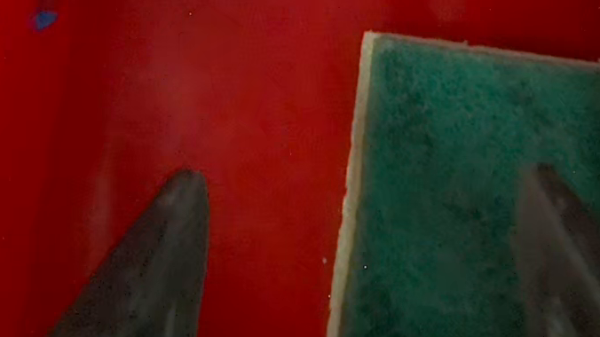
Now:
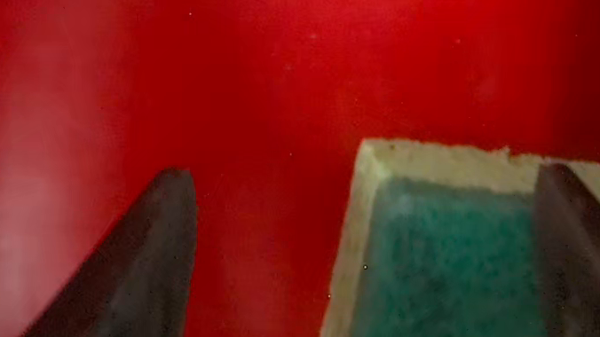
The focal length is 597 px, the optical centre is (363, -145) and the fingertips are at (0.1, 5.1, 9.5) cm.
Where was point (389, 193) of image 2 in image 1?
[381, 41]
